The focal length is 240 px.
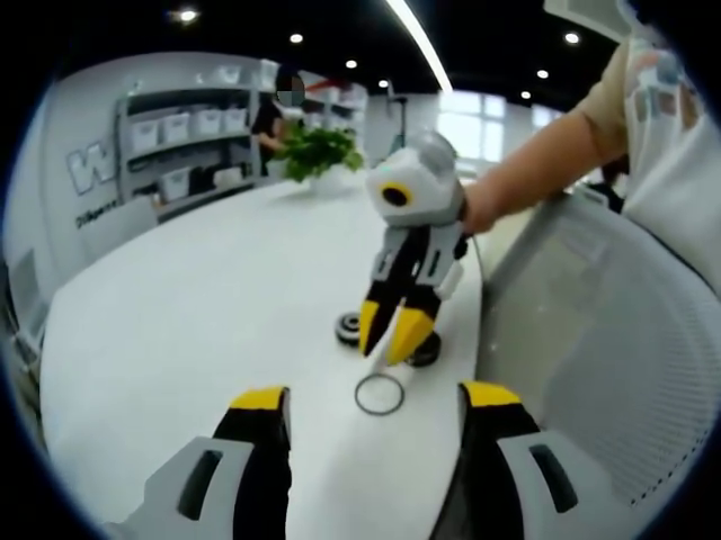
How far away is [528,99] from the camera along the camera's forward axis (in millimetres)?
2924

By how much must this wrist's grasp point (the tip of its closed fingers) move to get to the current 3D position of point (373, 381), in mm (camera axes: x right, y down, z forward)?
(1, 41, 93)

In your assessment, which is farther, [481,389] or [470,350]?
[470,350]

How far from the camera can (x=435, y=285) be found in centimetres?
18.2

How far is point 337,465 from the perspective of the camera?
13.7 centimetres

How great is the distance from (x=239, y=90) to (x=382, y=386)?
2744 millimetres

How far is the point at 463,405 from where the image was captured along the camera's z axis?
0.284ft

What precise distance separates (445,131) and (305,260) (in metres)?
4.70

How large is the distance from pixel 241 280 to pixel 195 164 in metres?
2.56

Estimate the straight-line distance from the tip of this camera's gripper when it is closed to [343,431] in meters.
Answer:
0.09

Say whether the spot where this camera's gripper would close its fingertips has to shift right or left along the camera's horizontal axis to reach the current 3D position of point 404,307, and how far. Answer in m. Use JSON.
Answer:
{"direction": "right", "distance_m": 0.025}

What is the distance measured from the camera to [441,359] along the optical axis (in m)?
0.23

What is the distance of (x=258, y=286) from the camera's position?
13.59 inches

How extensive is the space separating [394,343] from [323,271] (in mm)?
231

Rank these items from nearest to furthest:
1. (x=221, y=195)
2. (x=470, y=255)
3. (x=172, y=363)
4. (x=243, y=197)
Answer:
(x=172, y=363)
(x=470, y=255)
(x=243, y=197)
(x=221, y=195)

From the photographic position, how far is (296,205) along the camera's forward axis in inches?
31.24

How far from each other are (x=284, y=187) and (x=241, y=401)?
4.237 feet

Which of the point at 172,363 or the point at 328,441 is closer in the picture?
the point at 328,441

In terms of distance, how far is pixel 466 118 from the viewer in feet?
11.92

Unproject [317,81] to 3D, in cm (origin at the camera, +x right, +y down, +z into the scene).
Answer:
(-83.3, -311.3, 284.1)

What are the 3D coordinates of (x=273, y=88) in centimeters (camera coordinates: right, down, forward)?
(-109.7, -214.6, 195.3)

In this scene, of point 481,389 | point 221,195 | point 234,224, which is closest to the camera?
point 481,389

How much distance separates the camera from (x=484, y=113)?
3447mm

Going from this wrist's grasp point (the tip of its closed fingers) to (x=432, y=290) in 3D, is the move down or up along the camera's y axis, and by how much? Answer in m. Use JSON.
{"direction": "up", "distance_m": 0.047}

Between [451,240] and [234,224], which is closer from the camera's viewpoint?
[451,240]

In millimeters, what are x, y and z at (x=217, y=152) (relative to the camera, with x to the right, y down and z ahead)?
(-1721, -1405, 2066)

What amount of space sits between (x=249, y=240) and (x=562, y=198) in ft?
2.02
